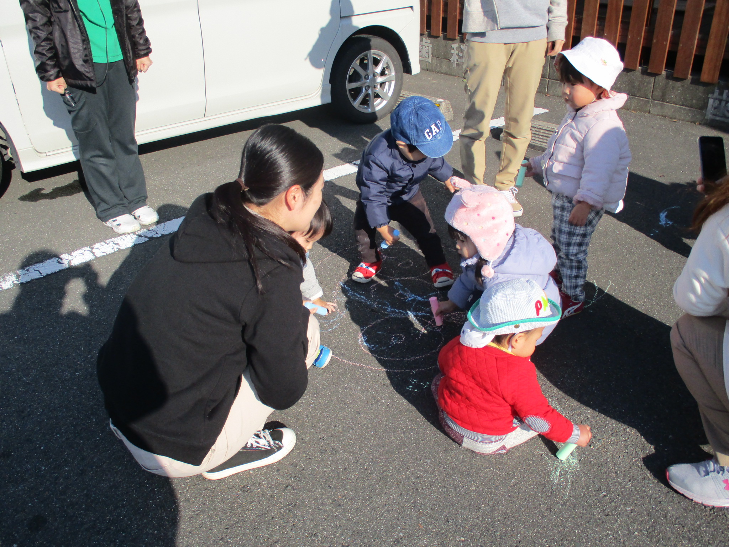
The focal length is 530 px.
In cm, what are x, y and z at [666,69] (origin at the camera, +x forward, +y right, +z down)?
(545, 312, -210)

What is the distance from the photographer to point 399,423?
91.0 inches

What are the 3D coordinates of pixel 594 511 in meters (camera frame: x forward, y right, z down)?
(1.94, 0.85, 0.87)

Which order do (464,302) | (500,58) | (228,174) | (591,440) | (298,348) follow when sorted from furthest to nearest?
(228,174)
(500,58)
(464,302)
(591,440)
(298,348)

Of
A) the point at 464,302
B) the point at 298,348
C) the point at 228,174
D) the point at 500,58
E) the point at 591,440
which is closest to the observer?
the point at 298,348

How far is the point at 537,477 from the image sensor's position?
2.07 meters

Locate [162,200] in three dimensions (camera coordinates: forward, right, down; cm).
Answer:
(422, -161, -58)

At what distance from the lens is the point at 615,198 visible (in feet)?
8.74

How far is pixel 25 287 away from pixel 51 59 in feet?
4.56

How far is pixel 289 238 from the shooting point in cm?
168

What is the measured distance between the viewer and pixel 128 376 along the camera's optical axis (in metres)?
1.68

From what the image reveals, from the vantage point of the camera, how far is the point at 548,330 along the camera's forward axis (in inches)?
95.1

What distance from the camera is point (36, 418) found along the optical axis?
2371 mm

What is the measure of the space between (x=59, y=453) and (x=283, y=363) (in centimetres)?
122

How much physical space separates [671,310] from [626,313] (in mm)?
249

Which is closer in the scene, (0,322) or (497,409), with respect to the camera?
(497,409)

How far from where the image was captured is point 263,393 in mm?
1843

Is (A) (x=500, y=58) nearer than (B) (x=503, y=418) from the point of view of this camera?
No

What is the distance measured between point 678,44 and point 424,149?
168 inches

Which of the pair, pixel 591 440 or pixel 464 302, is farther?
pixel 464 302

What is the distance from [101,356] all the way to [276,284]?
0.72m

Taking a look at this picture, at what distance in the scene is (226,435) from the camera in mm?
1933

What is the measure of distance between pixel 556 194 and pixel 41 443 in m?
2.75
